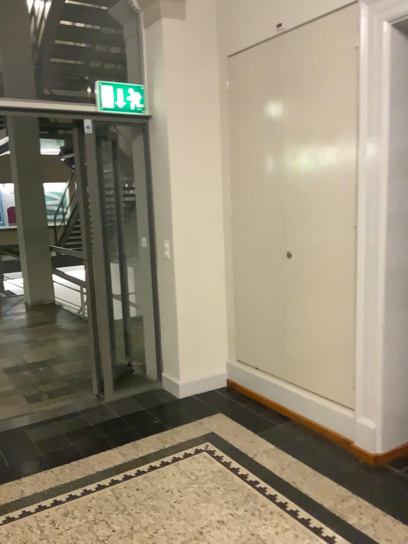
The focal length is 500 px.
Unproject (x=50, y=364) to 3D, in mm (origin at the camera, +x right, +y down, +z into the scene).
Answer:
(-1444, 878, 4746)

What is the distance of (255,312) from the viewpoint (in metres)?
3.72

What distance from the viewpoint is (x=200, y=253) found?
3855mm

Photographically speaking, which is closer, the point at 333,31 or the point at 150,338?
the point at 333,31

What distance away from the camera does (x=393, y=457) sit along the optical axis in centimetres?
288

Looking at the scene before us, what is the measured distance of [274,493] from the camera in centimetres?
260

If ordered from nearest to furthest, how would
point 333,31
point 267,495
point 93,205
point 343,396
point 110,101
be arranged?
point 267,495 < point 333,31 < point 343,396 < point 110,101 < point 93,205

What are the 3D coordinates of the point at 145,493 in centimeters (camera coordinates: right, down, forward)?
(-30, 116, 263)

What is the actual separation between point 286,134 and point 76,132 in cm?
156

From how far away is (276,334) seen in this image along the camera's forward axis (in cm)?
353

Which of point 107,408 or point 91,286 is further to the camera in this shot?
point 91,286

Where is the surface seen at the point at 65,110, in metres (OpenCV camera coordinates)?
(-0.95, -1.11, 3.47)

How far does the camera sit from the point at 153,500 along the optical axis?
2567 mm

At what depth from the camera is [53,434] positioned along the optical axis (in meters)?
3.32

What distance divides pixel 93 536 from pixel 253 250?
211 cm

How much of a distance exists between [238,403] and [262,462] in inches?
33.4

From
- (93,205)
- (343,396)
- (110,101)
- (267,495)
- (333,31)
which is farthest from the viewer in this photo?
(93,205)

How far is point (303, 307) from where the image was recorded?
129 inches

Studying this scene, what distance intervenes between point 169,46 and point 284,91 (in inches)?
37.8

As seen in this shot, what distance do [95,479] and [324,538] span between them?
125cm

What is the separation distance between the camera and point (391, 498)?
2.52 metres

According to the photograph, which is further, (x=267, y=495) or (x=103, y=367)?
(x=103, y=367)

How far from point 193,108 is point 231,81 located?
336 mm
